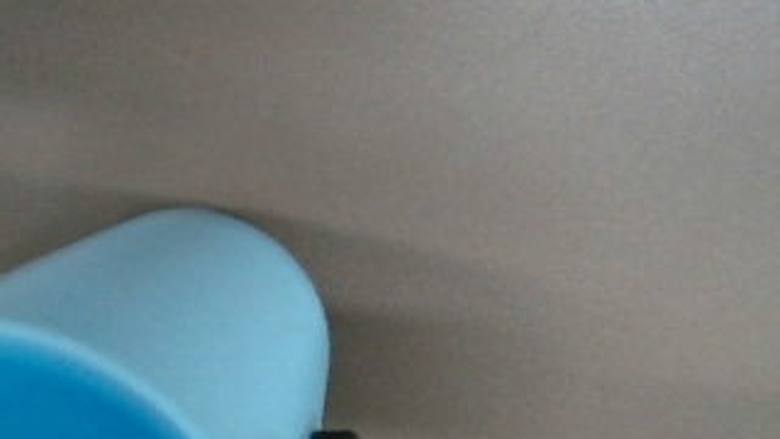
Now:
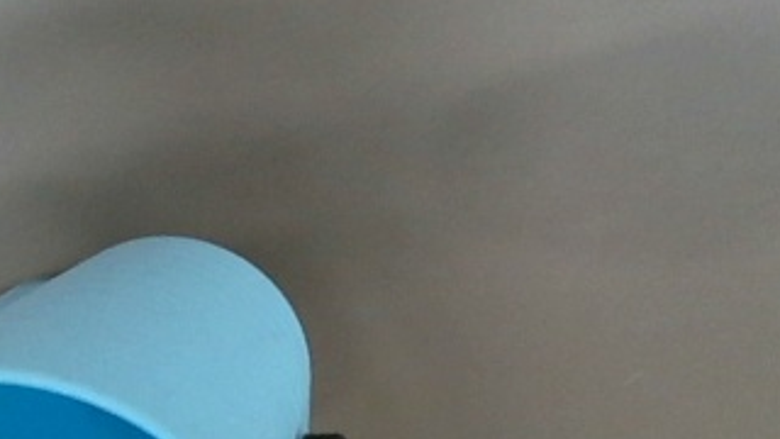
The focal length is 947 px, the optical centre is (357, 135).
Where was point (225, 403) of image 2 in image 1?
moved
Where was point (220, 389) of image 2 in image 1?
moved
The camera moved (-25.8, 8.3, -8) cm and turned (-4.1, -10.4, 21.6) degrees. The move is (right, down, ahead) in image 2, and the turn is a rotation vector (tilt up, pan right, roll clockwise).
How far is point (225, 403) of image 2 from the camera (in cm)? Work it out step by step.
In image 1: it moved, so can't triangulate
Depth by eye ≈ 14.0 cm
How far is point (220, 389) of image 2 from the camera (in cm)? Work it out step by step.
In image 1: it moved, so can't triangulate
Depth by eye ≈ 14.2 cm
